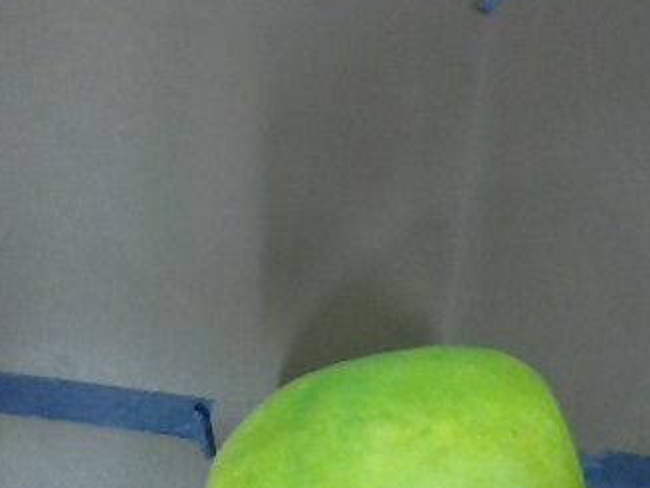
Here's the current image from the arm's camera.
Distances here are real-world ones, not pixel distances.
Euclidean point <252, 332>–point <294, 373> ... 0.5 inches
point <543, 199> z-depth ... 8.1 inches
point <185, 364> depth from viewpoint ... 8.2 inches
